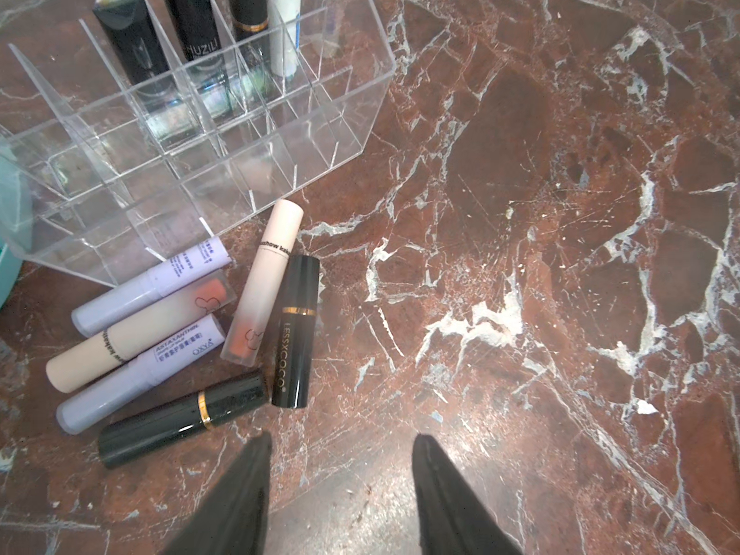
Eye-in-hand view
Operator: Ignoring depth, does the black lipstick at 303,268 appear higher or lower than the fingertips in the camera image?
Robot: higher
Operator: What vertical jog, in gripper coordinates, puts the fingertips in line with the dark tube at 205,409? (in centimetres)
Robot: down by 3.8 cm
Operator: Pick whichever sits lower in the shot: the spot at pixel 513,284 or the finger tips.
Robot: the finger tips
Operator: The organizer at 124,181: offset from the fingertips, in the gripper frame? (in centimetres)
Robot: left by 13.0 cm, up by 5.1 cm, forward by 12.8 cm
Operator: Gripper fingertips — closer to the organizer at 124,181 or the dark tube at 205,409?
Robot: the dark tube
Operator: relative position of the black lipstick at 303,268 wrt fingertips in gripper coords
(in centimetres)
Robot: left by 2.1 cm, up by 1.0 cm, forward by 10.0 cm
